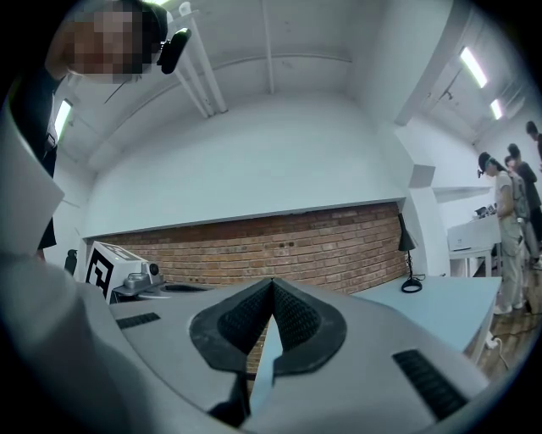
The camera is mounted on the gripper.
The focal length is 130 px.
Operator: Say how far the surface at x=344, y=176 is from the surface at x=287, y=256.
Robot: 76.3 centimeters.
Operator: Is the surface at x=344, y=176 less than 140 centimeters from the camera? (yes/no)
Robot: Yes.
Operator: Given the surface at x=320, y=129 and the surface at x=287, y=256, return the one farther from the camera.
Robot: The surface at x=320, y=129.
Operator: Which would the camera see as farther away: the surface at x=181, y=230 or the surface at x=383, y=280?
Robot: The surface at x=181, y=230.
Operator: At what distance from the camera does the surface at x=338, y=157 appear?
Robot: 96.6 centimeters.
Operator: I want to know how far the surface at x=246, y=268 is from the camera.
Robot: 90.9 centimeters.
